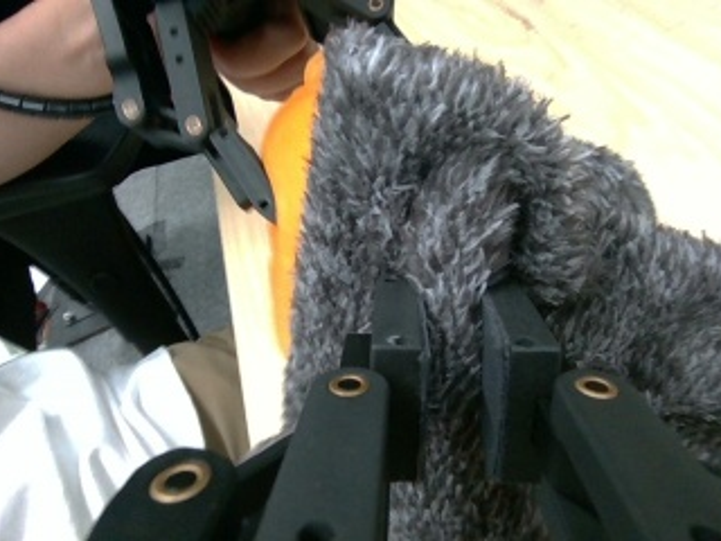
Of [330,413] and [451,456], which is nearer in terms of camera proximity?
[330,413]

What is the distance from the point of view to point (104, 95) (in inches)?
12.45

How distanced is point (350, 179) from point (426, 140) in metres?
0.015

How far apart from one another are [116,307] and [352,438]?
0.499 meters

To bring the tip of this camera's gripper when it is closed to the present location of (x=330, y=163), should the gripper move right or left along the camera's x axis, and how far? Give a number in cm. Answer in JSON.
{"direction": "left", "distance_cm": 2.2}

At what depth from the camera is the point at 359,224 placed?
0.092m

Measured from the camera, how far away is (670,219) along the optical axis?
0.222m

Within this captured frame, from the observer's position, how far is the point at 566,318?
0.090 m

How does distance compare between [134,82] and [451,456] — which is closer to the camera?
[451,456]

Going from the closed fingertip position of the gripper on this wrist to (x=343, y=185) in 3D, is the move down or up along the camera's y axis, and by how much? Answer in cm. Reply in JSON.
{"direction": "up", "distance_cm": 2.2}

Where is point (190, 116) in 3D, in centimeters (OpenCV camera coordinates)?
(-5.5, -5.0, 16.3)

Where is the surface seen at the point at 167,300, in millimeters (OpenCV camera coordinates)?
(-197, 31, 517)

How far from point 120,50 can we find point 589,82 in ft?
0.864

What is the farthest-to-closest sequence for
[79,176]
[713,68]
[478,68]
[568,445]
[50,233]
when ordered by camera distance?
[50,233] > [79,176] > [713,68] > [478,68] > [568,445]

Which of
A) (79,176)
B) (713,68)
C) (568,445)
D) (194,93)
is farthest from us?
(79,176)

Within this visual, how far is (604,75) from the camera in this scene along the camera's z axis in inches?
11.73

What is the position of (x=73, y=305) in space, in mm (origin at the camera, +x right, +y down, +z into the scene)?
(-801, 98, 1423)

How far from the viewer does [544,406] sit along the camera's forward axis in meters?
0.070

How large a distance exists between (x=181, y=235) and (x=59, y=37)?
129.0 centimetres

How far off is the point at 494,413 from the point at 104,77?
0.319 meters

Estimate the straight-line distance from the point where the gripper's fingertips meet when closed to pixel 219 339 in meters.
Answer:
0.320

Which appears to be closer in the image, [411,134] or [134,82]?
[411,134]

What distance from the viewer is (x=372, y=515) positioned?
0.046 meters

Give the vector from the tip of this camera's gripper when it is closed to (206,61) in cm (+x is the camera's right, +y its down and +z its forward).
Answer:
(-7.0, -7.9, 6.3)

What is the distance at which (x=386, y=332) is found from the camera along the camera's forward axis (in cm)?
7.6

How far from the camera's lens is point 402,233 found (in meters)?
0.092

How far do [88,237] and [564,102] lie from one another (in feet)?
1.262
